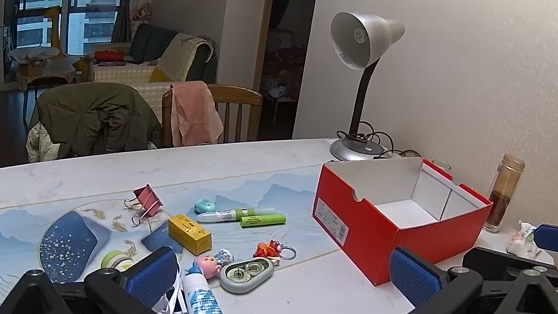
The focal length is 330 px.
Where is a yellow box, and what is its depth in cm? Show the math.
Location: (189, 233)
Edges: (181, 245), (198, 223)
Span in pixels = sqrt((198 - 181)^2 + (245 - 223)^2) = 28 px
True span ≈ 4.3 cm
Depth = focal length * true span / span in pixels = 330 * 4.3 / 28 = 50.7 cm
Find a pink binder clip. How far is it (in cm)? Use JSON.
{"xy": [147, 200], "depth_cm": 53.4}
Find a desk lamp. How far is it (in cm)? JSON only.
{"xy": [361, 95], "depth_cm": 92.1}
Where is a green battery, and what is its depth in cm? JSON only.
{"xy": [263, 220], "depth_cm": 57.5}
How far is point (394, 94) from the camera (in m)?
1.082
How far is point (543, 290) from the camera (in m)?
0.070
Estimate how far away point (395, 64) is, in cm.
105.8
